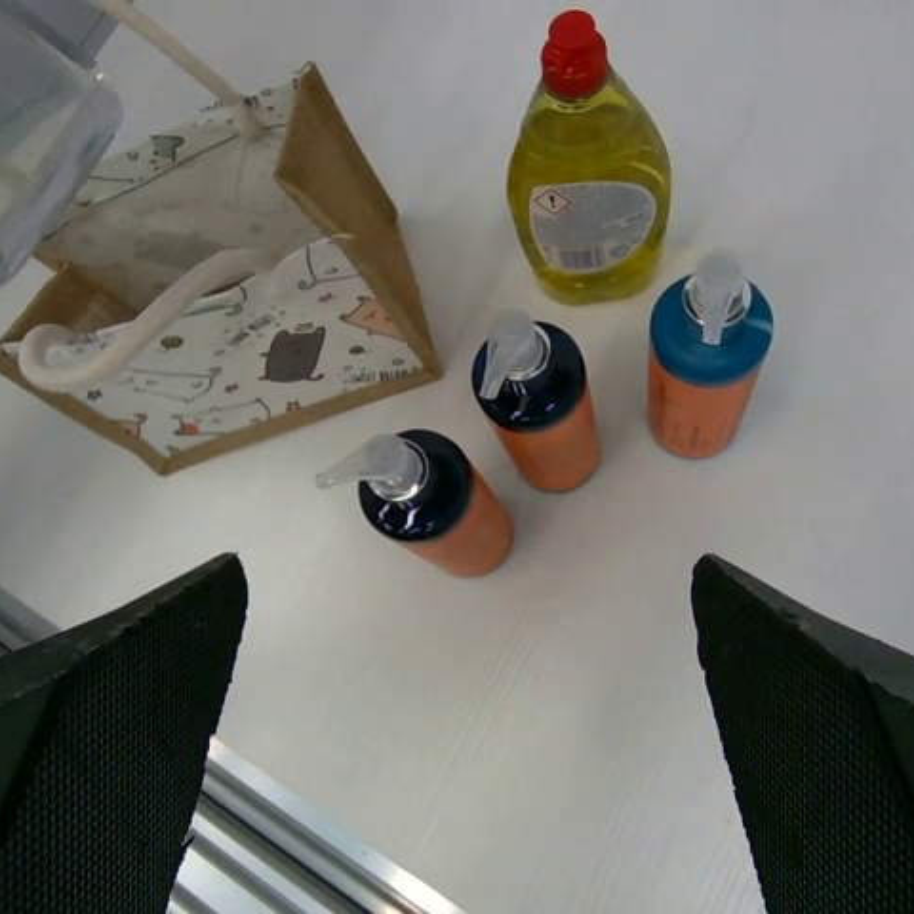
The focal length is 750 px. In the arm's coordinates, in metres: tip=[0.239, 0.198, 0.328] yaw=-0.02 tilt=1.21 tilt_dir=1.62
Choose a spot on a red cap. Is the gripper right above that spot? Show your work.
Red cap: pixel (574, 65)
Where the gripper would land: (574, 666)
Offset right in the image ≈ 0.024 m
Offset up in the image ≈ 0.242 m
Image right, in the arm's axes = (cos(yaw), sin(yaw)) = (cos(-0.02), sin(-0.02)) = (1.000, -0.020)
Image up, in the arm's axes = (-sin(yaw), cos(yaw)) = (0.020, 1.000)
Move = offset right × image right + offset up × image up = 0.024 × (1.000, -0.020) + 0.242 × (0.020, 1.000) = (0.029, 0.242) m
Target = tip + move = (0.239, 0.198) + (0.029, 0.242) = (0.268, 0.440) m
Distance to move = √(0.029² + 0.242²) = 0.244 m
Lined up (within 0.02 m)? 0.244 ≥ 0.02, so no
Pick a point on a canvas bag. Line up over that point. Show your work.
Canvas bag: pixel (275, 223)
Where the gripper would land: (574, 666)
Offset right in the image ≈ -0.185 m
Offset up in the image ≈ 0.287 m
Image right, in the arm's axes = (cos(yaw), sin(yaw)) = (cos(-0.02), sin(-0.02)) = (1.000, -0.020)
Image up, in the arm's axes = (-sin(yaw), cos(yaw)) = (0.020, 1.000)
Move = offset right × image right + offset up × image up = -0.185 × (1.000, -0.020) + 0.287 × (0.020, 1.000) = (-0.179, 0.291) m
Target = tip + move = (0.239, 0.198) + (-0.179, 0.291) = (0.060, 0.489) m
Distance to move = √((-0.179)² + 0.291²) = 0.342 m
Lined up before moving (within 0.02 m)? 0.342 ≥ 0.02, so no
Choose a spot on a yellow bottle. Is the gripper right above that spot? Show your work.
Yellow bottle: pixel (591, 162)
Where the gripper would land: (574, 666)
Offset right in the image ≈ 0.028 m
Offset up in the image ≈ 0.237 m
Image right, in the arm's axes = (cos(yaw), sin(yaw)) = (cos(-0.02), sin(-0.02)) = (1.000, -0.020)
Image up, in the arm's axes = (-sin(yaw), cos(yaw)) = (0.020, 1.000)
Move = offset right × image right + offset up × image up = 0.028 × (1.000, -0.020) + 0.237 × (0.020, 1.000) = (0.033, 0.236) m
Target = tip + move = (0.239, 0.198) + (0.033, 0.236) = (0.272, 0.434) m
Distance to move = √(0.033² + 0.236²) = 0.238 m
Lined up (within 0.02 m)? 0.238 ≥ 0.02, so no
